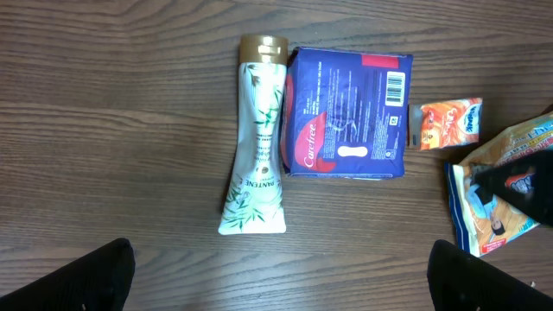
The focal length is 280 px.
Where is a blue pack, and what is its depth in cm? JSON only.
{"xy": [344, 116], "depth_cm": 26.7}
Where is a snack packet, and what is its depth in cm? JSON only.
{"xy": [444, 122], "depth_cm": 30.7}
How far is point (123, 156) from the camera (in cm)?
30.9
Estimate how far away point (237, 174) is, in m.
0.30
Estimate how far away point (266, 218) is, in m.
0.31
